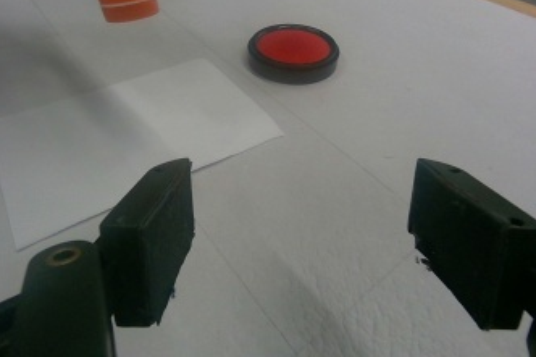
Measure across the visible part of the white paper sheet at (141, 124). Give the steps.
Physical size ≈ 14.5 cm
Endpoints: (2, 186), (233, 85)
Size in pixels = sqrt((233 - 2)^2 + (186 - 85)^2) = 252 px
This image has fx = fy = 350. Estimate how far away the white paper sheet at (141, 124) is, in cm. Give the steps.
Depth = focal length * physical size / size in pixels = 350 * 14.5 / 252 = 20.1 cm
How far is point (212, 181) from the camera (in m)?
0.185
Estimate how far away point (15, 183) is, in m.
0.179
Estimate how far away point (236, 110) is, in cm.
22.7
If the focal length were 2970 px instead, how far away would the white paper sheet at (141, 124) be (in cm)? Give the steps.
Depth = focal length * physical size / size in pixels = 2970 * 14.5 / 252 = 170.9 cm
